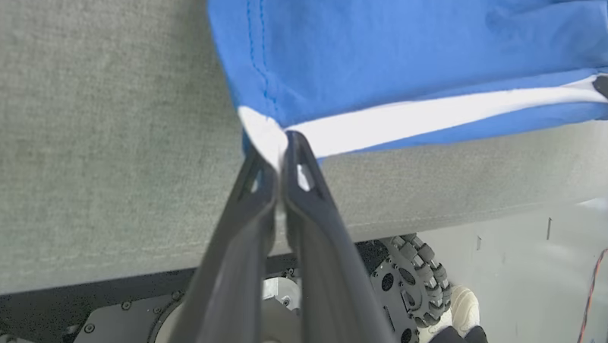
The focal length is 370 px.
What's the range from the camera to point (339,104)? 16.0 centimeters.
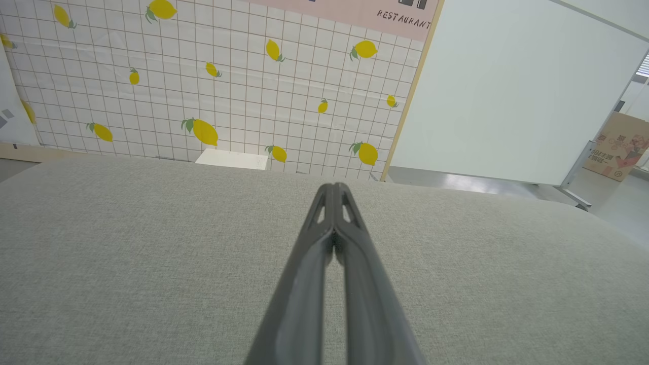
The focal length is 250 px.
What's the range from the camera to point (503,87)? 102.2 centimeters.
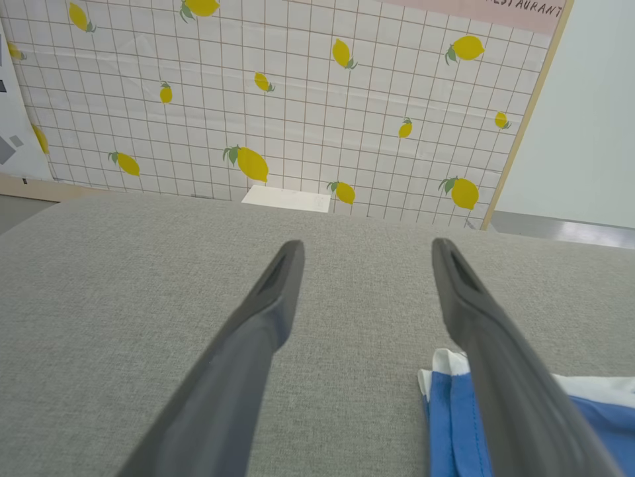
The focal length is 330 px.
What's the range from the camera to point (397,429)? 17.5 centimeters.
